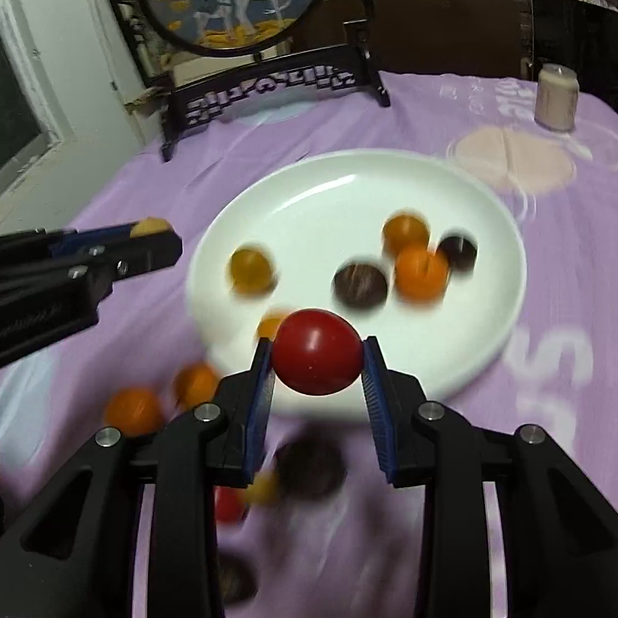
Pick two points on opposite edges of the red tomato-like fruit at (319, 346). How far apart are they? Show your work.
Actual span: about 3.0 cm
Endpoints: (311, 396), (325, 310)
Apparent span = sqrt((325 - 311)^2 + (396 - 310)^2) = 87 px
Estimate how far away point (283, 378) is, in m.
0.110
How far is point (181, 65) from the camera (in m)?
1.224
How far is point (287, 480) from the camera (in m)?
0.156
